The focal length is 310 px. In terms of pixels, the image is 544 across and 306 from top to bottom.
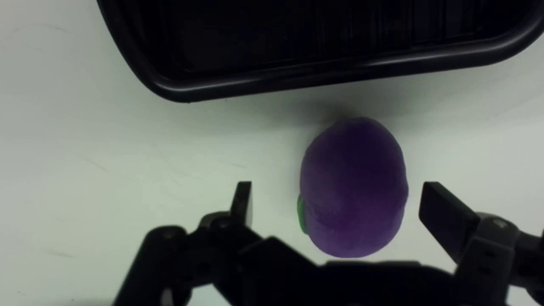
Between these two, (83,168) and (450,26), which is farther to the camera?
(83,168)

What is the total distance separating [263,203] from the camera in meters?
0.241

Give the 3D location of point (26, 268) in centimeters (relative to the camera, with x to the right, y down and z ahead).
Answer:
(-23.8, 11.0, 30.1)

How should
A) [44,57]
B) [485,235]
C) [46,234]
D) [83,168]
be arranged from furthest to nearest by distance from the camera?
[46,234], [83,168], [44,57], [485,235]

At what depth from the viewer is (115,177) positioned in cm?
25.3

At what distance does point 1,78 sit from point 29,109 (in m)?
0.028

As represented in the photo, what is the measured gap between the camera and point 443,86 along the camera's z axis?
196mm

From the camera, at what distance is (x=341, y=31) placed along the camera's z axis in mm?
192

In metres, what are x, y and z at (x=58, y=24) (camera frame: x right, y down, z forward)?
(-0.150, -0.091, 0.217)

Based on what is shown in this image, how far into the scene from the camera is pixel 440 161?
0.212m

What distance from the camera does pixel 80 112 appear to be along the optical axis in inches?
9.35

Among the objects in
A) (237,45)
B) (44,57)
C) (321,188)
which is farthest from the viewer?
(44,57)

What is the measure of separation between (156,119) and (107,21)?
0.071m

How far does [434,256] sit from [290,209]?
0.372 ft

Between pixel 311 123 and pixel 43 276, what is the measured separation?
297mm

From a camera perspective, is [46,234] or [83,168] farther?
[46,234]

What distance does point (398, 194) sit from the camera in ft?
0.559

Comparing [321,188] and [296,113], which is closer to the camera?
[321,188]

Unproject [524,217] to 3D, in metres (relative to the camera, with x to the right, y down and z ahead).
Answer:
(0.174, 0.044, 0.217)

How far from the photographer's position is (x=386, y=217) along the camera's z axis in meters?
0.170

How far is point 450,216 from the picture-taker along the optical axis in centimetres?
13.2

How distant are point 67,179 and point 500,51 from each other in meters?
0.315

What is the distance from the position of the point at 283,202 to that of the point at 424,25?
14.9 cm
